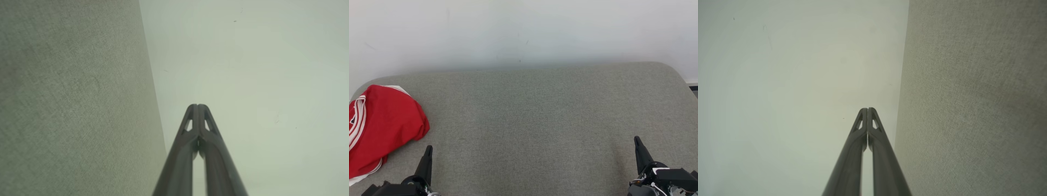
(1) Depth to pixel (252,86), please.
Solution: 24.4 in.
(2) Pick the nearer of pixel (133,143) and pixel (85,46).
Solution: Pixel (85,46).
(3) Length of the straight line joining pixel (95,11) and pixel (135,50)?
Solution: 5.0 in.
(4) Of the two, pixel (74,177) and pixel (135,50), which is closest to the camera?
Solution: Pixel (74,177).
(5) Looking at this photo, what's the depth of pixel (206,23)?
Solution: 21.6 in.
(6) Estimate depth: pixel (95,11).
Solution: 8.3 in.
